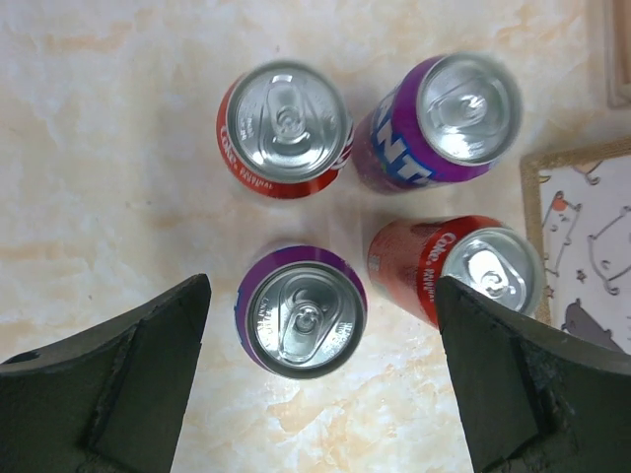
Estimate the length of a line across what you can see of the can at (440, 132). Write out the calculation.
Actual size ≈ 6.1 cm
Edges: (395, 88), (482, 173)
Size in the image = √((482 - 395)² + (173 - 88)²) = 122 px
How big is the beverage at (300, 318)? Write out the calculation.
Actual size ≈ 6.1 cm
Edges: (300, 245), (300, 377)
Size in the image = 377 - 245 = 132 px
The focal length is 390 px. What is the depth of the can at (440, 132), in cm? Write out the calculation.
Depth = focal length × actual size / size in the image = 390 × 6.1 / 122 = 19.5 cm
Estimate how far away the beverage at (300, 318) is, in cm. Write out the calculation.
Depth = focal length × actual size / size in the image = 390 × 6.1 / 132 = 18.0 cm
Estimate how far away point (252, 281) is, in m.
0.178
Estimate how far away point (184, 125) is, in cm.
27.2
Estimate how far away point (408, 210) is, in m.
0.298
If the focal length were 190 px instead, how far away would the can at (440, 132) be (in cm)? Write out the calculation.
Depth = focal length × actual size / size in the image = 190 × 6.1 / 122 = 9.5 cm
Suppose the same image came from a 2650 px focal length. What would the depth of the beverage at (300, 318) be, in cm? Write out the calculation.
Depth = focal length × actual size / size in the image = 2650 × 6.1 / 132 = 122.5 cm
